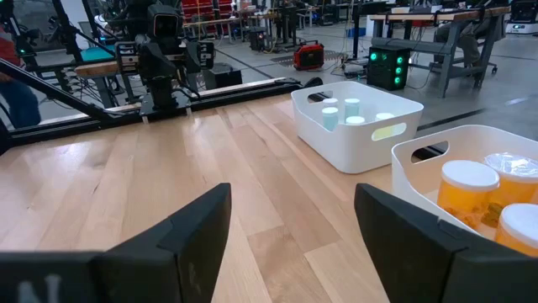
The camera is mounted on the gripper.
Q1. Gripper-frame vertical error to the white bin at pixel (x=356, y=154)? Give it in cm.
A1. 8.0 down

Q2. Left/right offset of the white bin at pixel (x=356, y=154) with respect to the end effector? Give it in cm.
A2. 11.0 right

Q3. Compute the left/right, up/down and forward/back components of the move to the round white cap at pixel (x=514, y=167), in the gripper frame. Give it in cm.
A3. 22.8 right / 4.9 down / 14.4 forward

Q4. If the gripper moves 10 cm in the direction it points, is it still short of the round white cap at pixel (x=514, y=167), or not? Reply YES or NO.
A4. YES

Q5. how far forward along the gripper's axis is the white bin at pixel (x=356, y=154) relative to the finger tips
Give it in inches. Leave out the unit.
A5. 10.1

